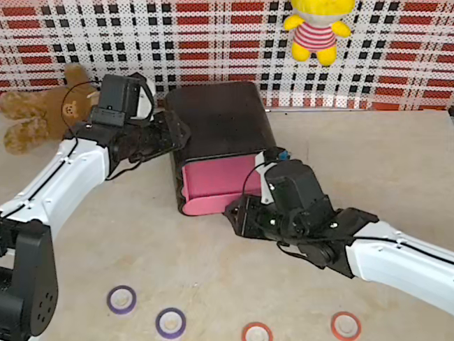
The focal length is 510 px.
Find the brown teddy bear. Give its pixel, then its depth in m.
(38, 118), 1.145 m
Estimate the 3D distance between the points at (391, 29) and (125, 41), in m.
0.586
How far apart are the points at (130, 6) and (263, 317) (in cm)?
67.5
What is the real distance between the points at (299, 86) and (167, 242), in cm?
52.3
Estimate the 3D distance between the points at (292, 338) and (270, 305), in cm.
6.9
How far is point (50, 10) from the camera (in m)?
1.074
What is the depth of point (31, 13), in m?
1.072
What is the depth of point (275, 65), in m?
1.208
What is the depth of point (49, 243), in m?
0.531
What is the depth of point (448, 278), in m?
0.520
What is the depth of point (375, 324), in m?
0.914
